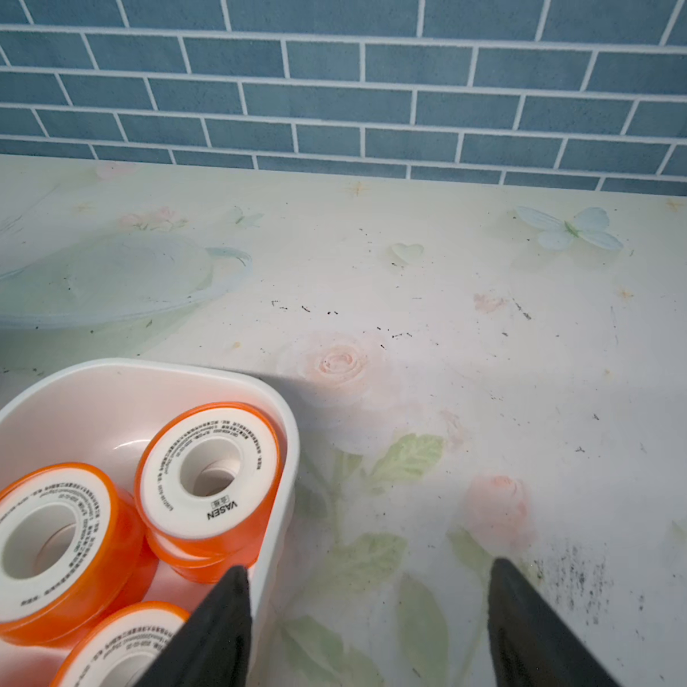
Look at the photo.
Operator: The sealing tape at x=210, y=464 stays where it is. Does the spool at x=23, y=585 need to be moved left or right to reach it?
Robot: right
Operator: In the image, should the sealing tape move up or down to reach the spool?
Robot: down
